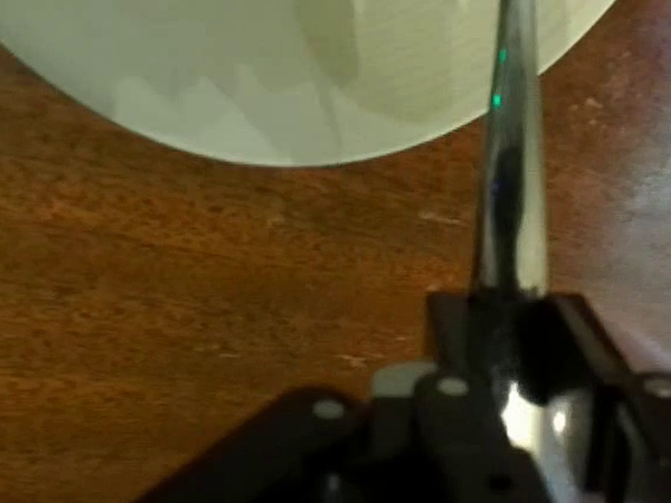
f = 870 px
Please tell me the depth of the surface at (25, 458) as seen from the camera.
Around 248 millimetres.

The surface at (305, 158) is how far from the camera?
Roughly 211 millimetres from the viewpoint.

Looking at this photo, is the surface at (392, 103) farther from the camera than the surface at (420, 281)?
no

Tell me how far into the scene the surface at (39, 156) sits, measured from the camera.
Somewhere near 204 millimetres.

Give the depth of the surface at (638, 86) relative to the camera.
It's about 313 millimetres away.

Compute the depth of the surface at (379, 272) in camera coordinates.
Maybe 289 millimetres.

